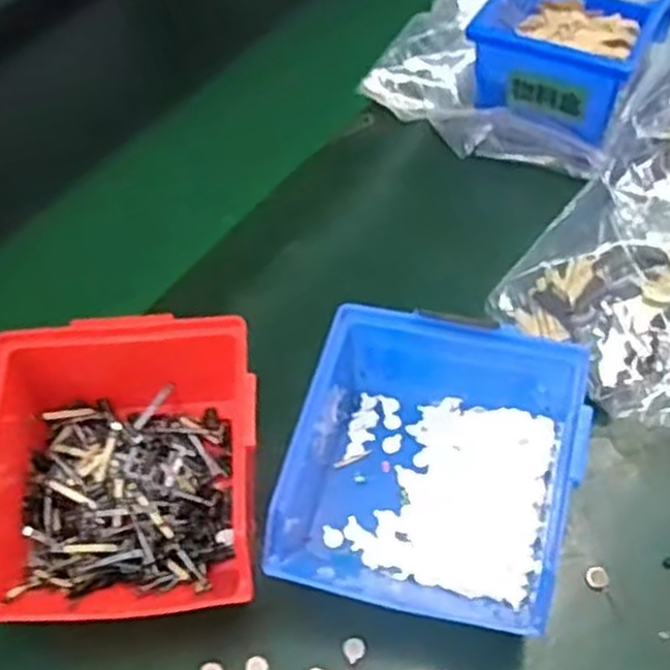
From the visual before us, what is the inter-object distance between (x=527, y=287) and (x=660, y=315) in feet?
0.245

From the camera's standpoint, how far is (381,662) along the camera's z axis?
349 mm

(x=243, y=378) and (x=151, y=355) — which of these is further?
(x=151, y=355)

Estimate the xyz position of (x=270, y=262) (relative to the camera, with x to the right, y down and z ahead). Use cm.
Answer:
(-3.9, -4.3, 50.7)

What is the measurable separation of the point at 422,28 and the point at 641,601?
1.396 feet

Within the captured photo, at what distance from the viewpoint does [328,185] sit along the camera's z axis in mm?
536

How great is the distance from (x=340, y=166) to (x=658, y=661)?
0.354 m

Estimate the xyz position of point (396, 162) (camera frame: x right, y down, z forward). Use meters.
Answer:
(0.041, -0.111, 0.544)

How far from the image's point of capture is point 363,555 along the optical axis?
0.380 metres

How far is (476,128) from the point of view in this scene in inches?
21.63

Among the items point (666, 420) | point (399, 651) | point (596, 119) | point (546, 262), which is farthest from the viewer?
point (596, 119)

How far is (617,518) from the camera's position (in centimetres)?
38.4

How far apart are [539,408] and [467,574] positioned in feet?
0.310

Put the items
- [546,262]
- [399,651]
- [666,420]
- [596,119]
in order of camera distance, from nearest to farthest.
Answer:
[399,651] < [666,420] < [546,262] < [596,119]

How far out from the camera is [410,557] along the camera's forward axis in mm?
378

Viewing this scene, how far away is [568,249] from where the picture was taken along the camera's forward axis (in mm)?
463

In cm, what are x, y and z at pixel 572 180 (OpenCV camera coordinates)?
(15.3, -9.8, 53.1)

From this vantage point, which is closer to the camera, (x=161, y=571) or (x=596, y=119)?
(x=161, y=571)

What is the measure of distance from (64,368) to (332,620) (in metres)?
0.180

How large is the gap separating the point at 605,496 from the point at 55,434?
0.281 m

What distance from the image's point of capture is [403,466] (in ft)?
1.343

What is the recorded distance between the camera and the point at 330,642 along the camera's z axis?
356mm

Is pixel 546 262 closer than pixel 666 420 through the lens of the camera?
No
